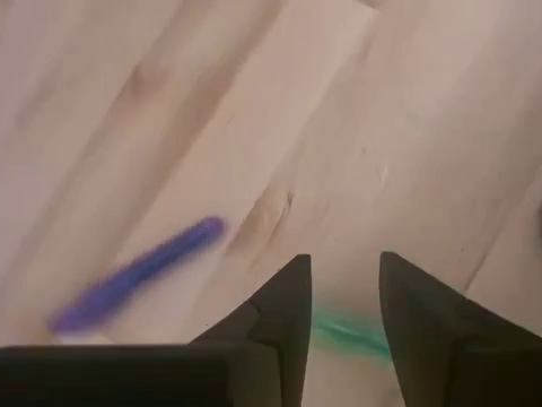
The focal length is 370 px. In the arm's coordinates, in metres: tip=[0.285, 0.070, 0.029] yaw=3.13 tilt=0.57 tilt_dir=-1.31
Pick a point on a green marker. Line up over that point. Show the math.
Green marker: at (350, 334)
Going straight down, the gripper lands at: (356, 270)
Offset right in the picture: about -0.004 m
Offset up in the picture: about -0.026 m
Picture right, in the arm's axes = (cos(yaw), sin(yaw)) = (cos(3.13), sin(3.13)) = (-1.000, 0.012)
Picture up, in the arm's axes = (-sin(yaw), cos(yaw)) = (-0.012, -1.000)
Move = offset right * picture right + offset up * picture up = -0.004 * (-1.000, 0.012) + (-0.026) * (-0.012, -1.000) = (0.004, 0.026) m
New position = tip + move = (0.285, 0.070) + (0.004, 0.026) = (0.289, 0.096) m
Length of the move = sqrt(0.004^2 + 0.026^2) = 0.026 m
Already lined up (within 0.02 m)? 0.026 >= 0.02, so no
